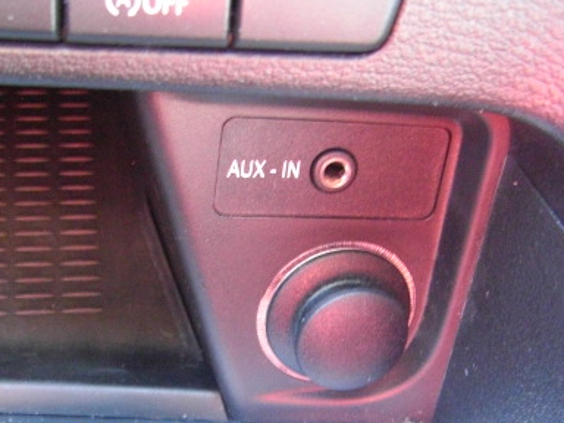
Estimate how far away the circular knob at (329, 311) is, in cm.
17.9
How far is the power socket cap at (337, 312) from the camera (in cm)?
17.9
